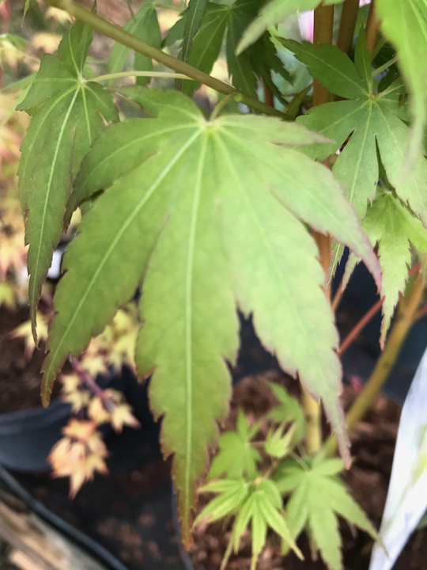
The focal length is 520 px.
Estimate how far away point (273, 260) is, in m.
0.098
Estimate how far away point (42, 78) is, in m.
0.118
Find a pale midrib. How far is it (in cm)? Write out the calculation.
Pixel: (187, 317)
Opposite edges: (187, 510), (203, 139)
Size in the image = √((203 - 187)² + (510 - 139)²) = 371 px
Real size ≈ 7.1 cm
Distance = focal length · real size / size in the image = 520 · 7.1 / 371 = 10.0 cm
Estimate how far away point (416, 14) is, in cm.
9.2
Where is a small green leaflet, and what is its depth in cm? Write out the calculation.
Pixel: (204, 261)
Opposite edges: (182, 93), (188, 540)
Size in the image = √((188 - 182)² + (540 - 93)²) = 447 px
Real size ≈ 8.6 cm
Distance = focal length · real size / size in the image = 520 · 8.6 / 447 = 10.0 cm
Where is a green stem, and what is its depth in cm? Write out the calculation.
Pixel: (383, 359)
Opposite edges: (331, 454), (421, 277)
Size in the image = √((421 - 331)² + (454 - 277)²) = 199 px
Real size ≈ 8.3 cm
Distance = focal length · real size / size in the image = 520 · 8.3 / 199 = 21.7 cm
